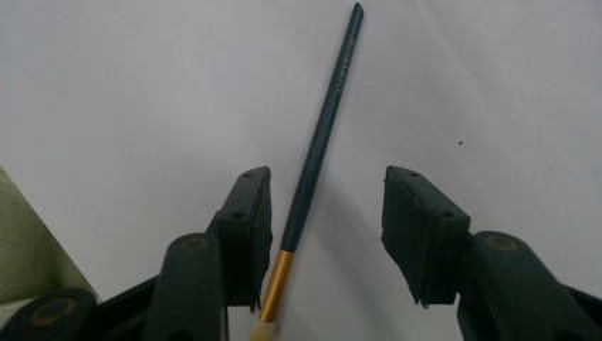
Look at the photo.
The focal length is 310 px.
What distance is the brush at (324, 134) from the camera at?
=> ~0.138 m
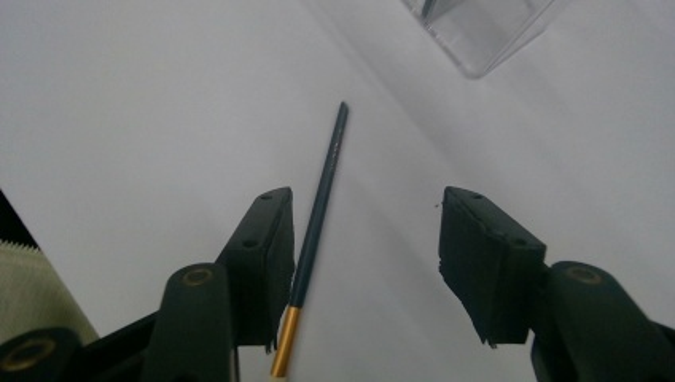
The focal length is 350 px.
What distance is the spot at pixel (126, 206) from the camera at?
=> ~0.185 m
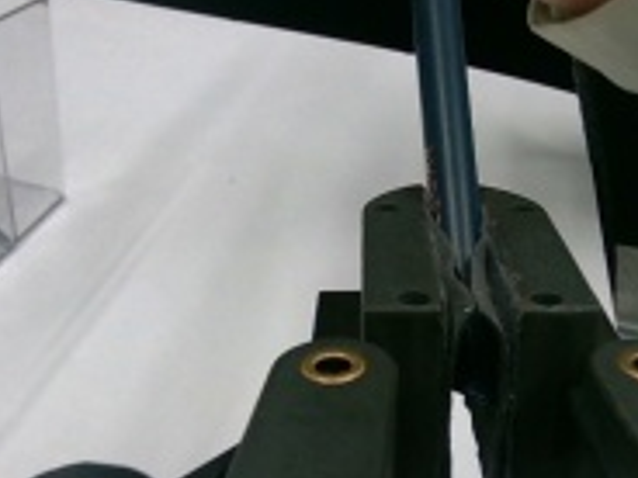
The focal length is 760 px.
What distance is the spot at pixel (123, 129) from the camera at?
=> ~0.394 m
